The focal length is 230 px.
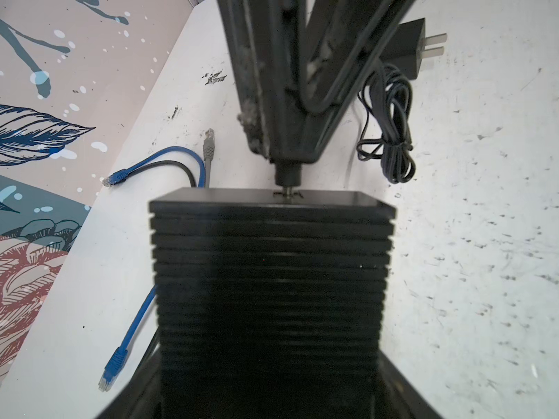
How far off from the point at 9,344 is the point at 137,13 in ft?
2.16

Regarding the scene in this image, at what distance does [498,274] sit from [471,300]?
0.74 inches

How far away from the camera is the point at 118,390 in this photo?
22.7 centimetres

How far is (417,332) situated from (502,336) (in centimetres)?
3.6

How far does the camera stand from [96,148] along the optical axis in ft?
1.51

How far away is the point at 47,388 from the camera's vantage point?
0.28 metres

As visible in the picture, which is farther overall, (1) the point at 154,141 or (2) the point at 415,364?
(1) the point at 154,141

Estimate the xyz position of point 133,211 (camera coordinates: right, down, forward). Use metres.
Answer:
(-0.221, 0.002, 0.343)

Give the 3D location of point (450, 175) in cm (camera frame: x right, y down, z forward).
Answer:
(11.2, -2.1, 16.2)

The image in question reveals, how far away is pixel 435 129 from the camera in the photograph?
6.98 inches

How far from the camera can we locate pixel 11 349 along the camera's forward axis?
1.230ft

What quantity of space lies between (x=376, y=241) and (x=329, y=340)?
0.03 metres

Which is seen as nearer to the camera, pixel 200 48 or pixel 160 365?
pixel 160 365

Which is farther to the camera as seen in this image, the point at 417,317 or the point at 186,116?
the point at 186,116

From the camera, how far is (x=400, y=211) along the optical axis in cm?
16.8

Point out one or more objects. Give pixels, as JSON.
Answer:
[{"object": "black switch", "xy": [269, 290]}, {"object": "plug", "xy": [288, 177]}]

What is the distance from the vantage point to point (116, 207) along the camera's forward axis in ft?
1.22

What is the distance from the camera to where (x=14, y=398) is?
307mm
